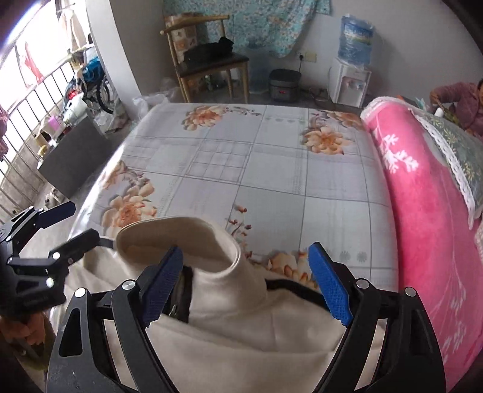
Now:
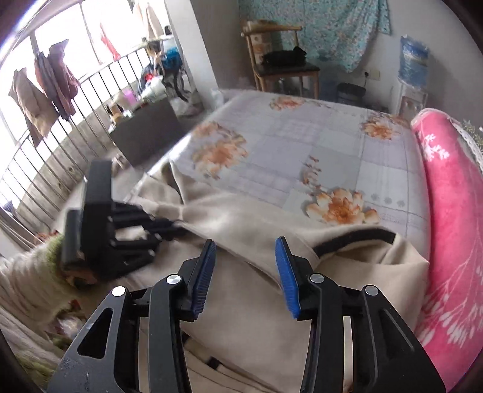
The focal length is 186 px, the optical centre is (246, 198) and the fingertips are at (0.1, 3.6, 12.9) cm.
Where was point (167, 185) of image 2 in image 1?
[85, 270]
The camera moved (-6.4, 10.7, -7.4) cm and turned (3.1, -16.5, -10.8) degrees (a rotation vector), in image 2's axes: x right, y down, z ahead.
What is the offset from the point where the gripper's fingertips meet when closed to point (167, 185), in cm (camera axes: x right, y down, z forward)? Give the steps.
In image 1: (85, 270)
Lens distortion: too large to triangulate
Estimated depth: about 33.4 cm
Right of the camera: about -15.2 cm
Down from the camera: about -2.5 cm
From the fingertips = (right, down, depth) - fingertips = (-15.2, -2.5, 33.4) - (0.1, 3.6, 12.9) = (-15.3, -6.1, 20.5) cm
Is that point where the fingertips would close? no
